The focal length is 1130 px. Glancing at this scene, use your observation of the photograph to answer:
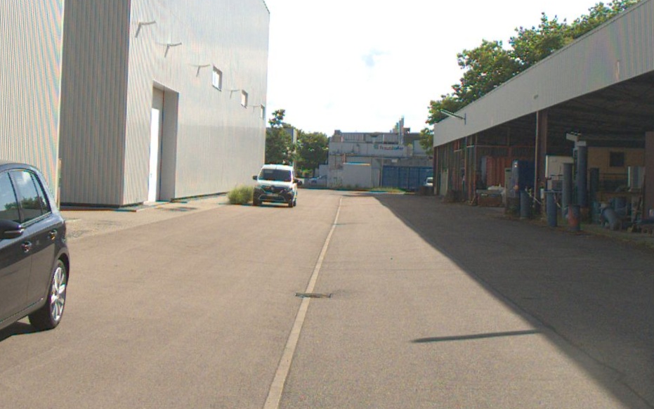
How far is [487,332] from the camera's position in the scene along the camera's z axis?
1135 cm

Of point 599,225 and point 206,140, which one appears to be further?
point 206,140

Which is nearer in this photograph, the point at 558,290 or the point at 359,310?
the point at 359,310

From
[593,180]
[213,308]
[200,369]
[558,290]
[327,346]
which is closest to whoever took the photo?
[200,369]

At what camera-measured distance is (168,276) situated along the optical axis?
53.5 ft

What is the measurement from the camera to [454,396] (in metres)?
8.21

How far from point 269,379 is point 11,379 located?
200 cm

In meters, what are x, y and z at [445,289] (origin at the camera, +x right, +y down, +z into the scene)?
(1.60, 1.10, 15.67)

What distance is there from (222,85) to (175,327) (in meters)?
52.4

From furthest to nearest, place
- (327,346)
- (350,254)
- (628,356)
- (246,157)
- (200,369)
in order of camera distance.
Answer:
(246,157) → (350,254) → (327,346) → (628,356) → (200,369)

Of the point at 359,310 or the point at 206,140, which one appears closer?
the point at 359,310

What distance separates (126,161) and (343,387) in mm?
28767

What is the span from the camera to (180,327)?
37.2 feet

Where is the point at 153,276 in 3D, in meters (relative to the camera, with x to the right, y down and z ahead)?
(-2.48, 0.98, 16.12)

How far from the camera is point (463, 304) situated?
13803mm

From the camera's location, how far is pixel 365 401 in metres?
8.01

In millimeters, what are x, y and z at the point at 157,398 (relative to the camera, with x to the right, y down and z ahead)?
(-1176, 1284, 7862)

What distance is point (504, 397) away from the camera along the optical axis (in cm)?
816

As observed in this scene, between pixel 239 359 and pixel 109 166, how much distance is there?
2756cm

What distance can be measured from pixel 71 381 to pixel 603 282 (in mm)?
10231

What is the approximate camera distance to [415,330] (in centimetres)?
1159

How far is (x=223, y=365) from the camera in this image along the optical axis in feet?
30.6

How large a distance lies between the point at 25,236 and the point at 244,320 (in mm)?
4003
